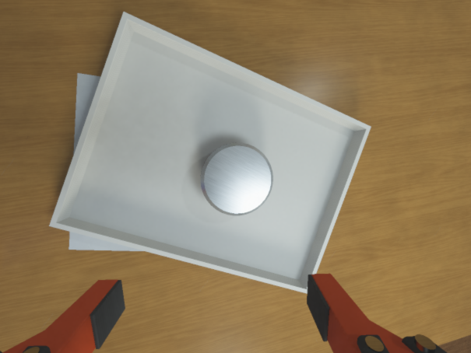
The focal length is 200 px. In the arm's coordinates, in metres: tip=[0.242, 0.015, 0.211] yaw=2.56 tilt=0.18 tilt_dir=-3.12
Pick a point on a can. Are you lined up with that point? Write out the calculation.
Can: at (237, 179)
Where the gripper would land: (208, 206)
Offset right in the picture ≈ 0.032 m
Offset up in the picture ≈ 0.038 m
Picture right, in the arm's axes = (cos(yaw), sin(yaw)) = (cos(2.56), sin(2.56)) = (-0.836, 0.549)
Picture up, in the arm's axes = (-sin(yaw), cos(yaw)) = (-0.549, -0.836)
Move = offset right × picture right + offset up × picture up = 0.032 × (-0.836, 0.549) + 0.038 × (-0.549, -0.836) = (-0.048, -0.014) m
New position = tip + move = (0.242, 0.015) + (-0.048, -0.014) = (0.194, 0.001) m
Distance to move = √((-0.048)² + (-0.014)²) = 0.050 m
Lined up (within 0.02 m)? 0.050 ≥ 0.02, so no
